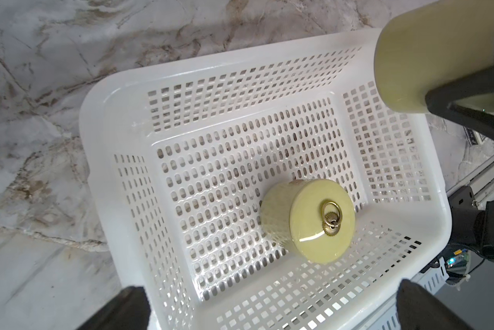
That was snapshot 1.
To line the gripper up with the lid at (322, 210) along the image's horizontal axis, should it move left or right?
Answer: Right.
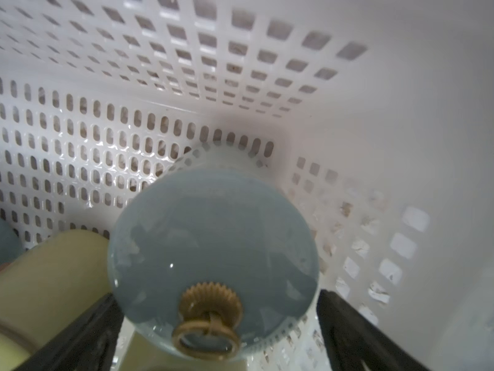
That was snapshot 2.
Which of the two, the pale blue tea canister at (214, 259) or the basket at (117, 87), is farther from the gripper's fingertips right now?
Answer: The basket.
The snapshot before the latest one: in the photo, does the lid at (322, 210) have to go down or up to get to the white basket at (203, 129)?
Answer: Up.
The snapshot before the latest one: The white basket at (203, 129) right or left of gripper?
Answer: Left.
